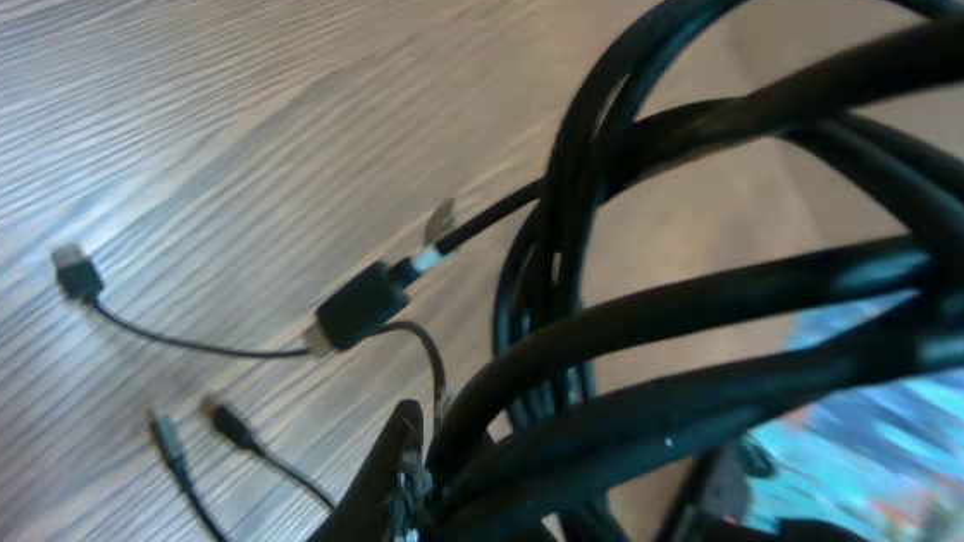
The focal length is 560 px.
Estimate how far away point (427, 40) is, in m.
0.450
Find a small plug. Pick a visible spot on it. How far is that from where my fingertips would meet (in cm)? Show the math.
Where the fingertips would meet: at (440, 431), depth: about 9.5 cm
Small plug: at (74, 269), depth: about 28.6 cm
Ahead = object depth - fingertip depth = 28.6 - 9.5 = 19.1 cm
Right of the fingertips: about -19.0 cm
Down from the fingertips: about -1.5 cm
Total distance = sqrt(ahead^2 + right^2 + down^2) = sqrt(19.1^2 + (-19.0)^2 + (-1.5)^2) = 27.0 cm
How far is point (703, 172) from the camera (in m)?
0.665
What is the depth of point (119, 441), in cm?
28.5
